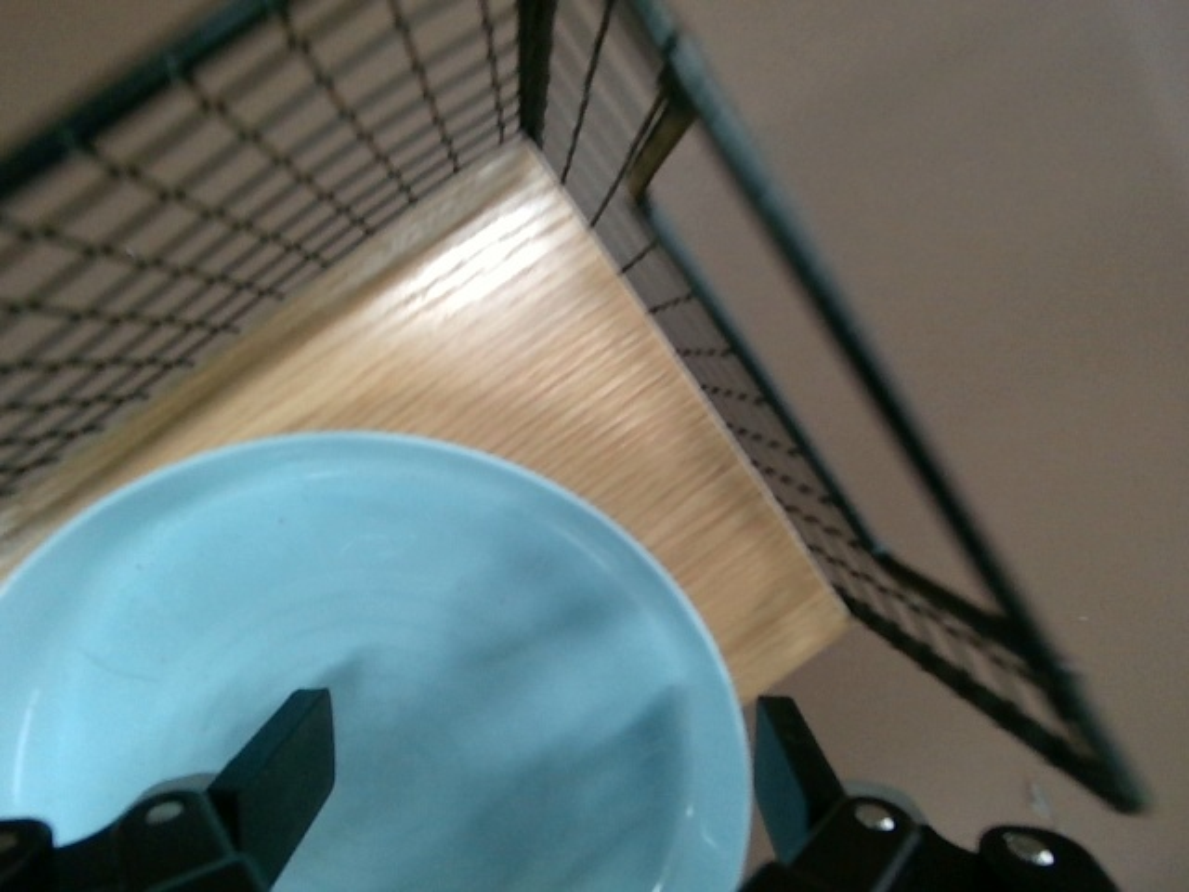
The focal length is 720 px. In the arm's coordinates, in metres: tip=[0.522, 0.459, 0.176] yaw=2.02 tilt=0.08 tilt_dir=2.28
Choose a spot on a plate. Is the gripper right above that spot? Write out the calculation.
Plate: at (539, 729)
Where the gripper would land: (551, 697)
Error right in the picture ~ -0.003 m
Error up in the picture ~ -0.009 m
Picture right, in the arm's axes = (cos(yaw), sin(yaw)) = (cos(2.02), sin(2.02)) = (-0.434, 0.901)
Picture up, in the arm's axes = (-sin(yaw), cos(yaw)) = (-0.901, -0.434)
Move = error right * picture right + error up * picture up = -0.003 * (-0.434, 0.901) + (-0.009) * (-0.901, -0.434) = (0.009, 0.001) m
Target = tip + move = (0.522, 0.459) + (0.009, 0.001) = (0.531, 0.460) m
Length of the move = sqrt(0.009**2 + 0.001**2) = 0.009 m
Lined up (within 0.02 m)? 0.009 < 0.02, so yes
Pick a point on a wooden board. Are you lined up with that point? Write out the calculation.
Wooden board: at (480, 326)
Where the gripper would land: (551, 697)
Error right in the picture ~ -0.015 m
Error up in the picture ~ 0.088 m
Picture right, in the arm's axes = (cos(yaw), sin(yaw)) = (cos(2.02), sin(2.02)) = (-0.434, 0.901)
Picture up, in the arm's axes = (-sin(yaw), cos(yaw)) = (-0.901, -0.434)
Move = error right * picture right + error up * picture up = -0.015 * (-0.434, 0.901) + 0.088 * (-0.901, -0.434) = (-0.073, -0.052) m
Target = tip + move = (0.522, 0.459) + (-0.073, -0.052) = (0.449, 0.407) m
Length of the move = sqrt((-0.073)**2 + (-0.052)**2) = 0.090 m
Lined up (within 0.02 m)? 0.090 >= 0.02, so no
